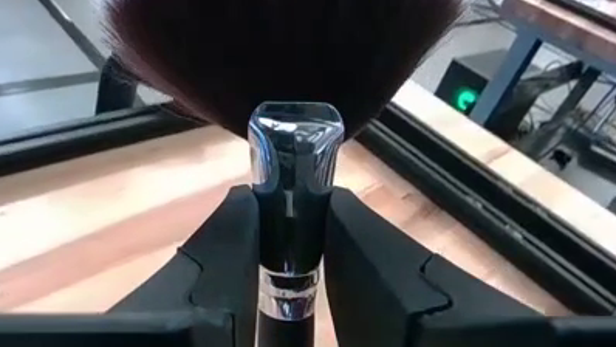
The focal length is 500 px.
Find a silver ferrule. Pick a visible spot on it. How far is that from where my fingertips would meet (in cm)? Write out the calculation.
Where the fingertips would meet: pixel (297, 216), depth ≈ 11.0 cm
Silver ferrule: pixel (294, 129), depth ≈ 9.0 cm
Ahead = object depth - fingertip depth = 9.0 - 11.0 = -2.0 cm
Right of the fingertips ≈ -0.2 cm
Down from the fingertips ≈ -1.9 cm
Straight-line distance = sqrt(ahead^2 + right^2 + down^2) = sqrt((-2.0)^2 + (-0.2)^2 + (-1.9)^2) = 2.8 cm
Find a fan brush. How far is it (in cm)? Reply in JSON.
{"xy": [280, 0], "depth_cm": 9.5}
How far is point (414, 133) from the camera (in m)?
0.487
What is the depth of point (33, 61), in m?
1.881
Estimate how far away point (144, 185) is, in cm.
35.3
